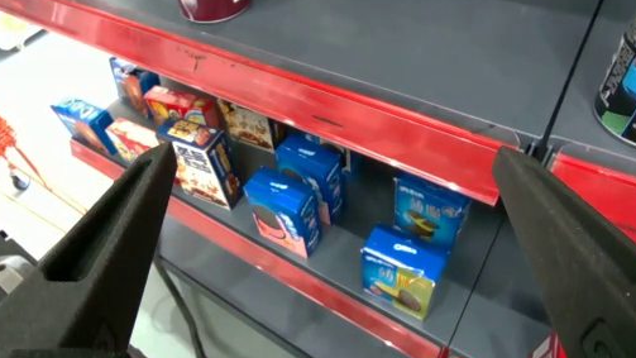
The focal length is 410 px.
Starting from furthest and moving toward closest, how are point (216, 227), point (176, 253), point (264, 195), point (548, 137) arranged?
point (176, 253) > point (216, 227) > point (264, 195) > point (548, 137)

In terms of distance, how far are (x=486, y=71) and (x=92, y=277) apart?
0.28 m

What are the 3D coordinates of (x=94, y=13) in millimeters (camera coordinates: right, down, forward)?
(-224, -166, 404)

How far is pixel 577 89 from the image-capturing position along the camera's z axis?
26.6 cm

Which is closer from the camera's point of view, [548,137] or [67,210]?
[548,137]

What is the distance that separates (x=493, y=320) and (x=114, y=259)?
0.61 meters

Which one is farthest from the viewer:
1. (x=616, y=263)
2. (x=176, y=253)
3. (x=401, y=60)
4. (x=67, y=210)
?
(x=67, y=210)

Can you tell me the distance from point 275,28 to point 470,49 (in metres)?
0.16

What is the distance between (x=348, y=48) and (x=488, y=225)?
470mm

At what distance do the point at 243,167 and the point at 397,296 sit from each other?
0.37 m

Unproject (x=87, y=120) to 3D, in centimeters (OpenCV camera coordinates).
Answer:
(-44.2, -11.2, 78.1)

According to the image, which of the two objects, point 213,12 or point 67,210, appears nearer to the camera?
point 213,12

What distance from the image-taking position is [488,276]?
626 millimetres

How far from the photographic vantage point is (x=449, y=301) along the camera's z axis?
0.61 meters

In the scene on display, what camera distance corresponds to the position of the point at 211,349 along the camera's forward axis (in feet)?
4.06

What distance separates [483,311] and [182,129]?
522 mm

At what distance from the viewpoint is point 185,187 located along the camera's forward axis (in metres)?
0.75

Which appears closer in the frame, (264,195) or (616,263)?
(616,263)

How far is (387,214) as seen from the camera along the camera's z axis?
27.47 inches

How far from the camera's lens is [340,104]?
30.0cm

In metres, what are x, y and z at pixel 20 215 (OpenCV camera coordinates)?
(-1.163, 0.144, 1.588)

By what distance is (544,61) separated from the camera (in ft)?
0.94

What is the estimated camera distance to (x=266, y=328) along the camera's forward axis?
3.366 ft
